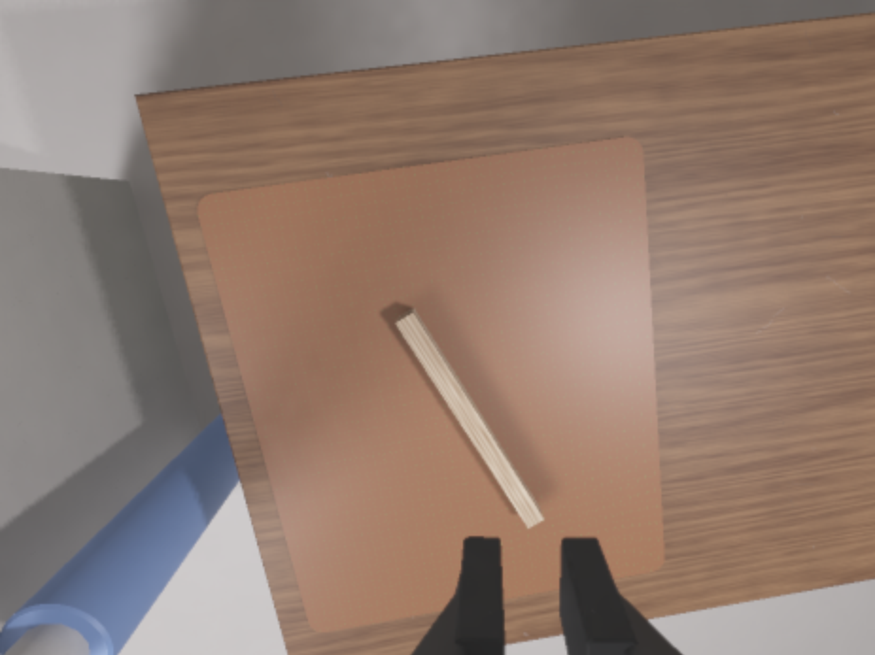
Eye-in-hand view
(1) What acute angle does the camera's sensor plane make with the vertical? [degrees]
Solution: 78
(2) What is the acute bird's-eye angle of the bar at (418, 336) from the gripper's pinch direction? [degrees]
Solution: 60
